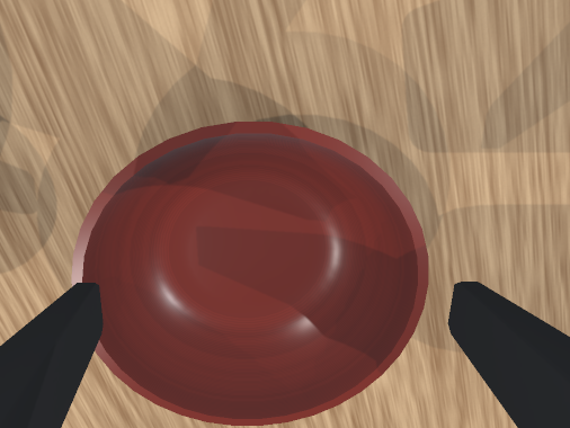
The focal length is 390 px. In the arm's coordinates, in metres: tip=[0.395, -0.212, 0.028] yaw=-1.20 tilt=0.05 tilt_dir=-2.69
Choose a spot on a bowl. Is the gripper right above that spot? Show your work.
Bowl: pixel (252, 273)
Where the gripper would land: (263, 228)
Error right in the picture ≈ -0.003 m
Error up in the picture ≈ -0.017 m
Picture right, in the arm's axes = (cos(yaw), sin(yaw)) = (cos(-1.20), sin(-1.20)) = (0.362, -0.932)
Picture up, in the arm's axes = (-sin(yaw), cos(yaw)) = (0.932, 0.362)
Move = error right × picture right + error up × picture up = -0.003 × (0.362, -0.932) + (-0.017) × (0.932, 0.362) = (-0.017, -0.003) m
New position = tip + move = (0.395, -0.212) + (-0.017, -0.003) = (0.378, -0.215) m
Distance to move = √((-0.017)² + (-0.003)²) = 0.017 m
Lined up (within 0.02 m)? 0.017 < 0.02, so yes
